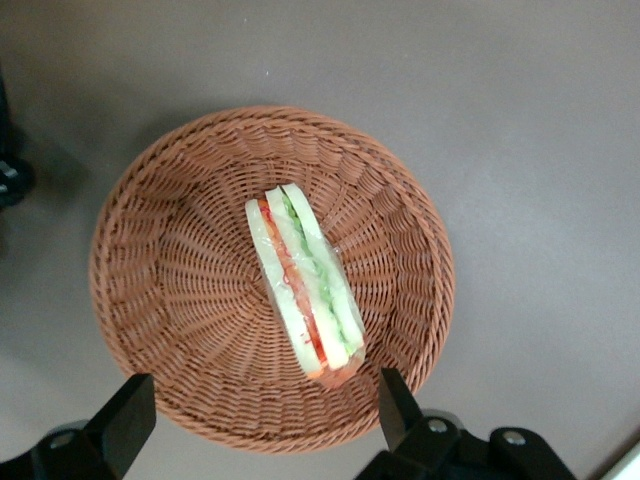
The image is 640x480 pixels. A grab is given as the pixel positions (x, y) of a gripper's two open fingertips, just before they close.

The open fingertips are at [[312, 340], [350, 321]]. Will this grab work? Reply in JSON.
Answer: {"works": false, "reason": "too_narrow"}

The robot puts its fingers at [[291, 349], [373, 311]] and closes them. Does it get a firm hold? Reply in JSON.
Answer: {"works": true}

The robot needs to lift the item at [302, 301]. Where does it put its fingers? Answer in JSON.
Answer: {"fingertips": [[271, 347], [377, 285]]}

